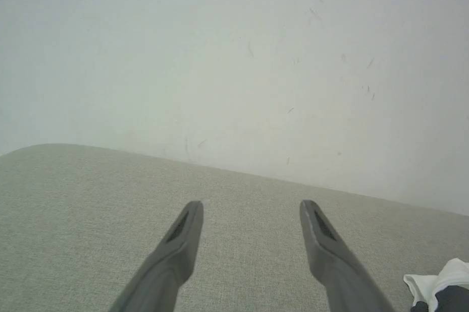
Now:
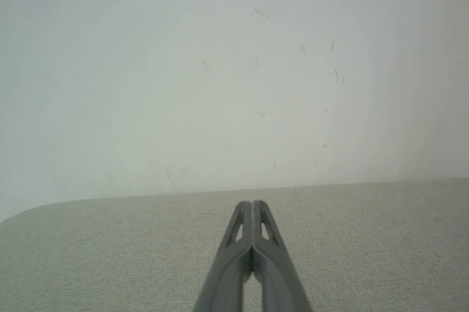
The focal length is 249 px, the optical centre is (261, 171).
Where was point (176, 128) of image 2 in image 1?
[205, 102]
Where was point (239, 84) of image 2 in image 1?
[275, 76]
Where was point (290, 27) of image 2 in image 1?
[337, 35]
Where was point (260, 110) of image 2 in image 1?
[288, 105]
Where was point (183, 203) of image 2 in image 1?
[201, 173]
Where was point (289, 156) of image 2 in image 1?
[302, 155]
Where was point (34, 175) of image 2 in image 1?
[55, 112]
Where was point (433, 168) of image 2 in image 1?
[430, 199]
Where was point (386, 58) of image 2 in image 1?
[416, 87]
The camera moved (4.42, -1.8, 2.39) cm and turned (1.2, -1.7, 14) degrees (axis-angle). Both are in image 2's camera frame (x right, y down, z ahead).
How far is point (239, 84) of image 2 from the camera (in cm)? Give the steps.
Match in image 1: (275, 76)
Lens distortion: small
With the camera's turn undone = (275, 76) rotated by (-1.2, 1.7, -14) degrees = (260, 80)
Parallax in x = 260 - 239 = 21 px
Pixels from centre = 260 - 261 = -1 px
Depth = (focal length · move right - pixels from centre · move ahead) / parallax = (249 · 4.42 - (-1) · 2.39) / 21 = (1100.58 - (-2.39)) / 21 = 1102.97 / 21 = 52.5 cm
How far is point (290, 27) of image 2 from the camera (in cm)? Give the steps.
Match in image 1: (337, 35)
Lens distortion: small
With the camera's turn undone = (337, 35) rotated by (-1.2, 1.7, -14) degrees = (310, 26)
Parallax in x = 310 - 290 = 20 px
Pixels from centre = 310 - 261 = 49 px
Depth = (focal length · move right - pixels from centre · move ahead) / parallax = (249 · 4.42 - 49 · 2.39) / 20 = (1100.58 - 117.11) / 20 = 983.47 / 20 = 49.2 cm
